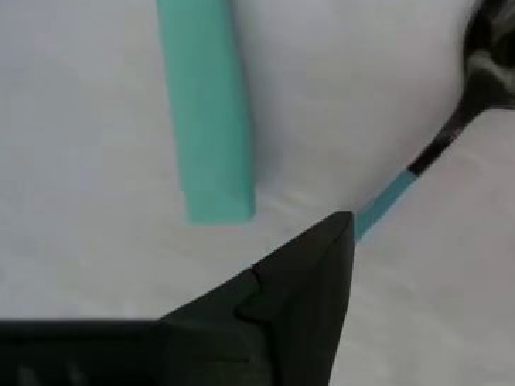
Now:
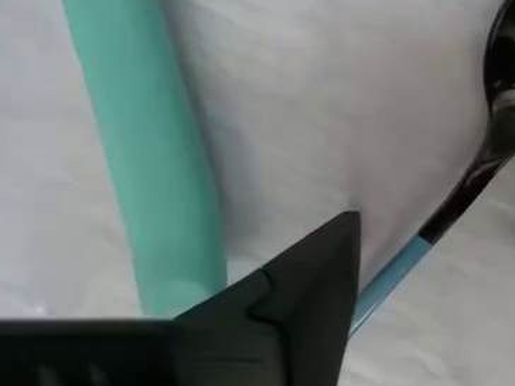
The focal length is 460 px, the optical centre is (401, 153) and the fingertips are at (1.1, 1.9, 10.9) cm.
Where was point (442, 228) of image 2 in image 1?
[426, 165]
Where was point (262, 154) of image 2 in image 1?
[284, 96]
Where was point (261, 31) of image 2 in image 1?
[289, 1]
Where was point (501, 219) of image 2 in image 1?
[468, 164]
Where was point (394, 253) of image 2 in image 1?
[386, 184]
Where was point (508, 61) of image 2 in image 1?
[484, 39]
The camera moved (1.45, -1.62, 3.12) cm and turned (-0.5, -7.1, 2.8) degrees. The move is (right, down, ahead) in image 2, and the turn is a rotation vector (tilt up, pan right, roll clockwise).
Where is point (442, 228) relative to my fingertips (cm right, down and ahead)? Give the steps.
Match in image 1: (426, 165)
Lens distortion: small
With the camera's turn undone = (426, 165) rotated by (0.5, 7.1, -2.8) degrees = (484, 158)
Shift in y = 158 − 228 = -70 px
Pixels from centre = 158 − 153 = 5 px
Depth = (focal length × move down − pixels from centre × move ahead) ÷ shift = (460 × (-1.62) − 5 × 3.12) ÷ (-70) = (-745.2 − 15.6) ÷ (-70) = -760.8 ÷ (-70) = 10.9 cm
Right of the camera = (x − centre x) × depth ÷ focal length = (442 − 401) × 10.9 ÷ 460 = 1.0 cm
Down from the camera = (y − centre y) × depth ÷ focal length = (228 − 153) × 10.9 ÷ 460 = 1.8 cm
From the fingertips = (right, down, depth) − fingertips = (1.0, 1.8, 10.9) − (1.1, 1.9, 10.9) = (-0.1, -0.1, 0.0) cm
If I closed now, would that point be between the fingertips? yes
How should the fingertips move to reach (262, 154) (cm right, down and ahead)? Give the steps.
Match in image 1: (284, 96)
Lens distortion: small
With the camera's turn undone = (284, 96) rotated by (0.5, 7.1, -2.8) degrees = (340, 98)
Shift in x = 340 − 262 = 78 px
Pixels from centre = 340 − 401 = -61 px
Depth = (focal length × move right − pixels from centre × move ahead) ÷ shift = (460 × 1.45 − (-61) × 3.12) ÷ 78 = (667 − (-190.32)) ÷ 78 = 857.32 ÷ 78 = 11.0 cm
Right of the camera = (x − centre x) × depth ÷ focal length = (262 − 401) × 11.0 ÷ 460 = -3.3 cm
Down from the camera = (y − centre y) × depth ÷ focal length = (154 − 153) × 11.0 ÷ 460 = 0.0 cm
From the fingertips = (right, down, depth) − fingertips = (-3.3, 0.0, 11.0) − (1.1, 1.9, 10.9) = (-4.4, -1.9, 0.1) cm
If I closed now, would that point be between the fingertips? maybe
